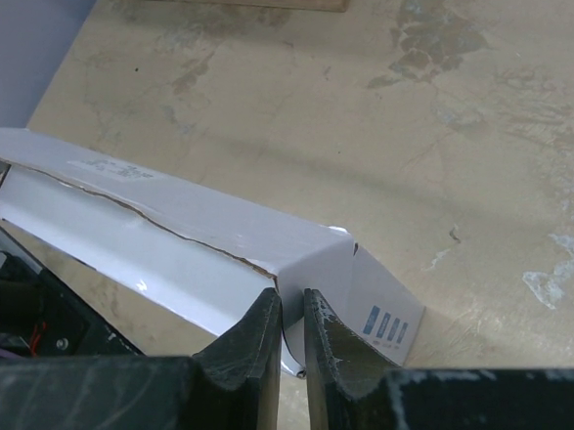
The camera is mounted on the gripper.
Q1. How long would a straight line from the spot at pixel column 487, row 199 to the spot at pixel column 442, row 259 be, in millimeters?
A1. It's about 63mm.

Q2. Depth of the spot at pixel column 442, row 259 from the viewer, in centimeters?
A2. 35.8cm, roughly.

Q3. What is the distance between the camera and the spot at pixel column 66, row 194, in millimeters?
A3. 244mm from the camera.

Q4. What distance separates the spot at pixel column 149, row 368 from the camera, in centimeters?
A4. Somewhere near 3.3cm.

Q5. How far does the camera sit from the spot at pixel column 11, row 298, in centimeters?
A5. The camera is 50.7cm from the spot at pixel column 11, row 298.

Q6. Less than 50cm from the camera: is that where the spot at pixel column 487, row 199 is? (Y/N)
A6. Y

